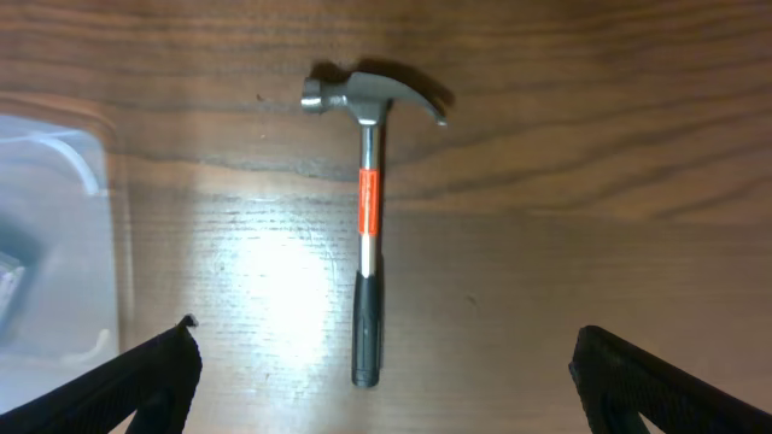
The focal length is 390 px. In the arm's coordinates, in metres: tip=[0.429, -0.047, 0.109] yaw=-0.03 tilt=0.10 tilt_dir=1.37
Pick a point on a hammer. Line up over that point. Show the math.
Hammer: pixel (363, 95)
Where the gripper would land: (380, 214)
Gap right in the image: about -0.008 m
Gap up in the image: about 0.058 m
Image right, in the arm's axes = (cos(yaw), sin(yaw)) = (cos(-0.03), sin(-0.03)) = (1.000, -0.030)
Image up, in the arm's axes = (-sin(yaw), cos(yaw)) = (0.030, 1.000)
Move = gap right * image right + gap up * image up = -0.008 * (1.000, -0.030) + 0.058 * (0.030, 1.000) = (-0.006, 0.058) m
Goal = tip + move = (0.429, -0.047) + (-0.006, 0.058) = (0.423, 0.011) m
Length of the move = sqrt((-0.006)^2 + 0.058^2) = 0.058 m
Already lined up (within 0.02 m)? 0.058 >= 0.02, so no
